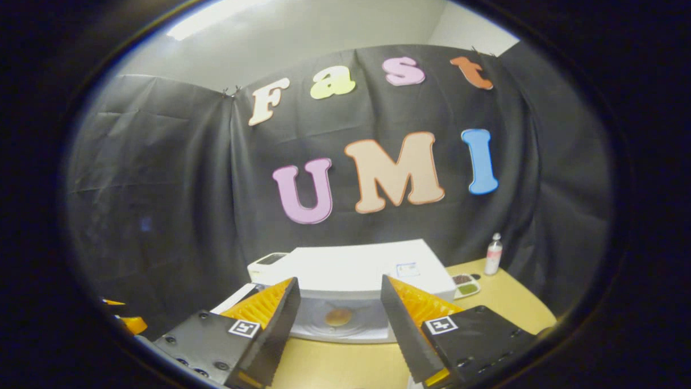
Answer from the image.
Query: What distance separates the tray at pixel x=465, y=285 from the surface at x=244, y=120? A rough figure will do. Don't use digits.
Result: One thousand three hundred sixty-four millimetres
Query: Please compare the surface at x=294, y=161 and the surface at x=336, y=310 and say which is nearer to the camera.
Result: The surface at x=336, y=310
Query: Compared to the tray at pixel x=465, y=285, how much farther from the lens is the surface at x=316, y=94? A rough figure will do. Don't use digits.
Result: Two hundred eighty-seven millimetres
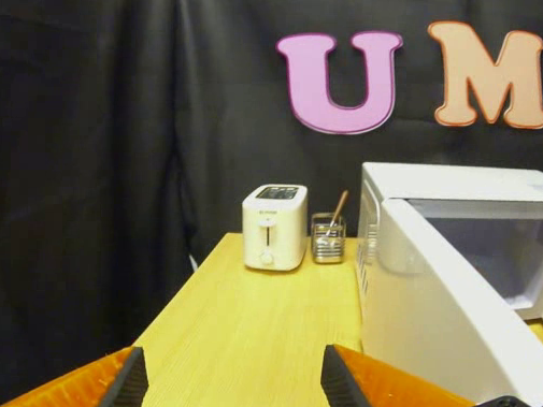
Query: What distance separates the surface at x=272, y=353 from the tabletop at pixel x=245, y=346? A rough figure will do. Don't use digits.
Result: Forty-one millimetres
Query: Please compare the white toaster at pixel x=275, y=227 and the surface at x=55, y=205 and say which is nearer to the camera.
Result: The surface at x=55, y=205
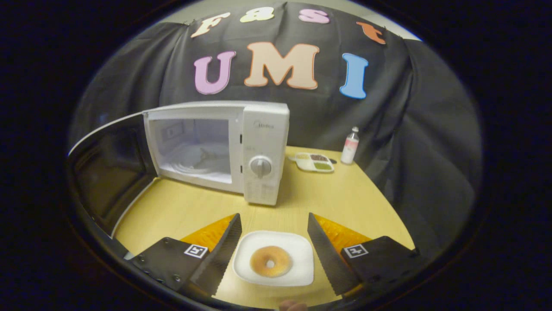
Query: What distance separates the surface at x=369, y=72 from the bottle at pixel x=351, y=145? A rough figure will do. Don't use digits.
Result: Five hundred twenty-six millimetres
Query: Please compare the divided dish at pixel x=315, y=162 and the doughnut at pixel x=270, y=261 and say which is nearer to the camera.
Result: The doughnut
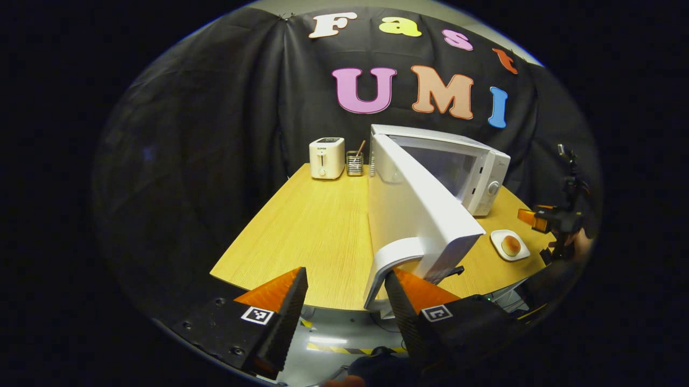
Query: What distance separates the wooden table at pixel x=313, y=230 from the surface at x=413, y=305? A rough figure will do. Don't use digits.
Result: Three hundred fifty millimetres
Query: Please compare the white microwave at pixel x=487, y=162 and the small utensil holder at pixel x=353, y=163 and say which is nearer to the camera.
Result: The white microwave
